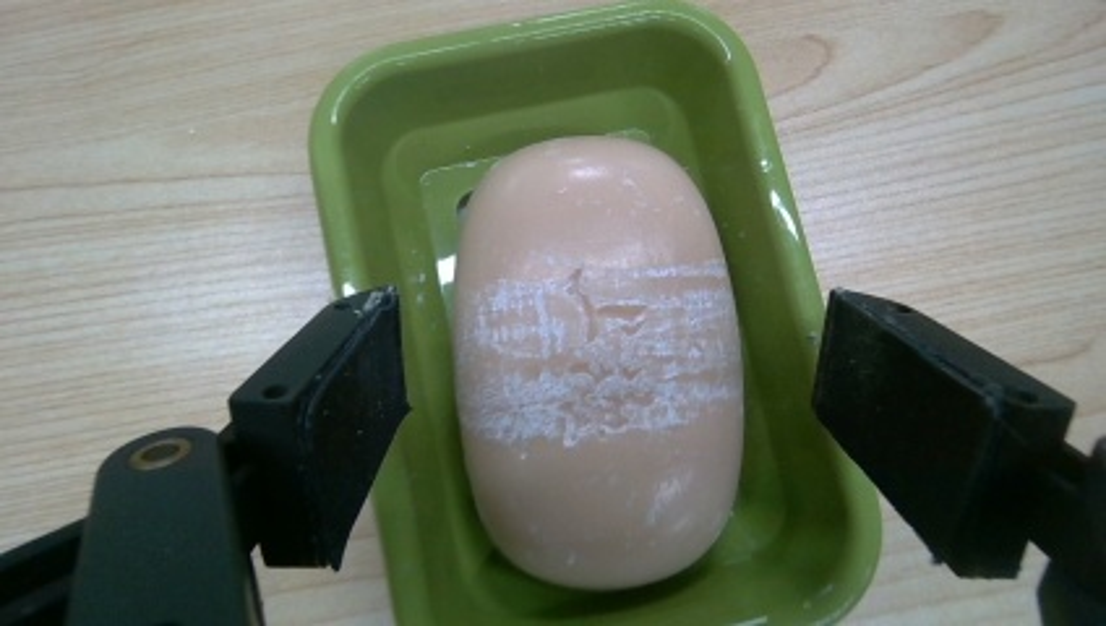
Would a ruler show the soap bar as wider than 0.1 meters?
No
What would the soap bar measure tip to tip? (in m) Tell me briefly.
Judging from the image, the soap bar is about 0.086 meters long.
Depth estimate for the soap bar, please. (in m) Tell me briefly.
Measured from the camera, the soap bar is 0.103 meters away.
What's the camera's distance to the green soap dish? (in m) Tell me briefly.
From the viewpoint of this photo, the green soap dish is 0.123 meters away.
